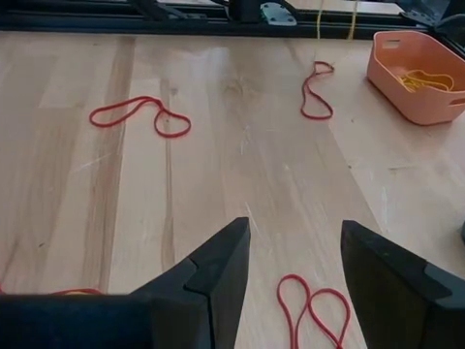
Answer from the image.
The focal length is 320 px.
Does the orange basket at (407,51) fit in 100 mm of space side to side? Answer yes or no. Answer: No.
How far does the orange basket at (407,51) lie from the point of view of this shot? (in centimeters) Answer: Around 48.7 cm.
